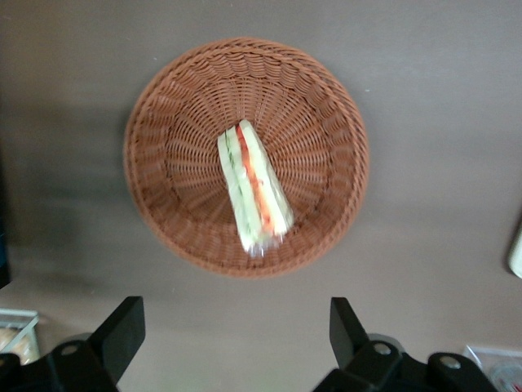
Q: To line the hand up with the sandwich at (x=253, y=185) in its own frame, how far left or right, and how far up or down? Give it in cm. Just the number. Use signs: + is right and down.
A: [0.2, -3.7]
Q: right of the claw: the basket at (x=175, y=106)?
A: no
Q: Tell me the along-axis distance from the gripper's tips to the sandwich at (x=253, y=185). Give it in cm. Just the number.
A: 19.3
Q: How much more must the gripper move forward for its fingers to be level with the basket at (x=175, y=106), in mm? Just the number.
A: 255
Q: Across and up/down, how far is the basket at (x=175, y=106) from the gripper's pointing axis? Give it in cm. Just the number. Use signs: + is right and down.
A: [-9.5, -12.9]
